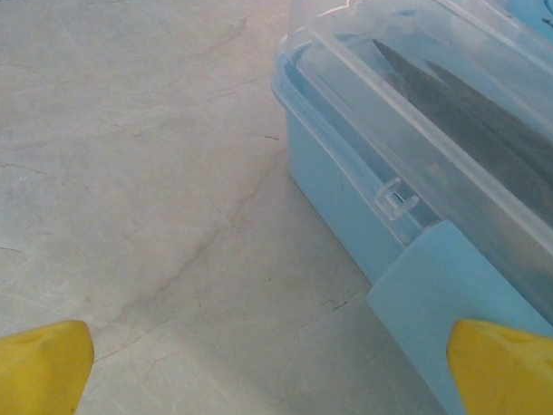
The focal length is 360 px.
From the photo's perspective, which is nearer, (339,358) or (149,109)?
(339,358)

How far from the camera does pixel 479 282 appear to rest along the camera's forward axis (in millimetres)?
100

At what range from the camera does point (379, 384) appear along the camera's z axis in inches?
6.21

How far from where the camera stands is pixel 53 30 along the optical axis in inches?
11.98

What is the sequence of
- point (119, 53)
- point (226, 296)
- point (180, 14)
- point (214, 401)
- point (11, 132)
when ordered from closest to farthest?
point (214, 401) < point (226, 296) < point (11, 132) < point (119, 53) < point (180, 14)

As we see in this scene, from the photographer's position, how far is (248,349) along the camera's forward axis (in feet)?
0.545

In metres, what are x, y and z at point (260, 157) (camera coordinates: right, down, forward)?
(-0.010, -0.032, 0.226)

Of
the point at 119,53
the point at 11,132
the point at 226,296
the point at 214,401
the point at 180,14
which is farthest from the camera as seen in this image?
the point at 180,14

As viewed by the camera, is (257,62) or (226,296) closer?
(226,296)

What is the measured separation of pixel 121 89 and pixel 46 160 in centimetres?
7.6

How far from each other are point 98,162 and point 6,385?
0.185 metres

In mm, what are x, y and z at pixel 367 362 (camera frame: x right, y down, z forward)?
(41, 71, 163)

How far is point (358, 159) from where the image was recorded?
129mm

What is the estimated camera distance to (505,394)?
74 millimetres

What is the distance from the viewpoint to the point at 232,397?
0.156 m

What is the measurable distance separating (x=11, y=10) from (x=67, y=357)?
1.256 feet

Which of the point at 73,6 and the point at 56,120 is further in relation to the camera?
the point at 73,6

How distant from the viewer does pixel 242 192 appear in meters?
0.212

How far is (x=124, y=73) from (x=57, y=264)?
0.157m

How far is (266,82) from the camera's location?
0.859 feet

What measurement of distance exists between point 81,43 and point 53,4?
7.8 cm

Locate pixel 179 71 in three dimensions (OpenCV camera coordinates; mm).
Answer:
(-75, -105, 271)

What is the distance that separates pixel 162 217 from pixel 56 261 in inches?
2.41
